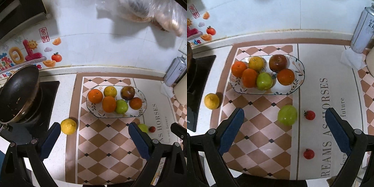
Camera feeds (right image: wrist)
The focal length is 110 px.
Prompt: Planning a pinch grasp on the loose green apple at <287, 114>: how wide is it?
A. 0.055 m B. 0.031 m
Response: A

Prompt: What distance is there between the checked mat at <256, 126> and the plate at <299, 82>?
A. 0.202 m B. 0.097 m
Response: A

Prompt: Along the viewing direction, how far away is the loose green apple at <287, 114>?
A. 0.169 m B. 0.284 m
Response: B

